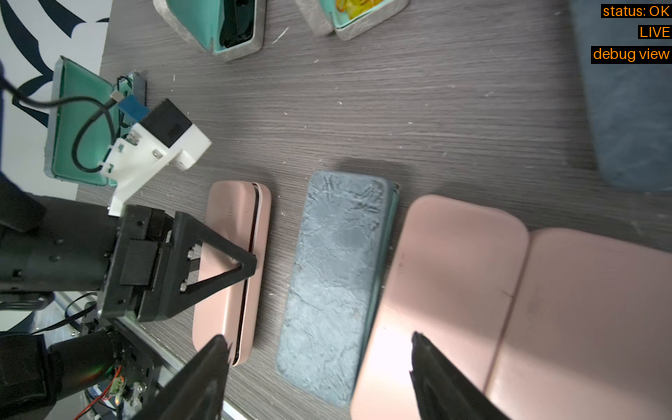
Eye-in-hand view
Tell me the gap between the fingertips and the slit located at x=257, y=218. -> ~153 mm
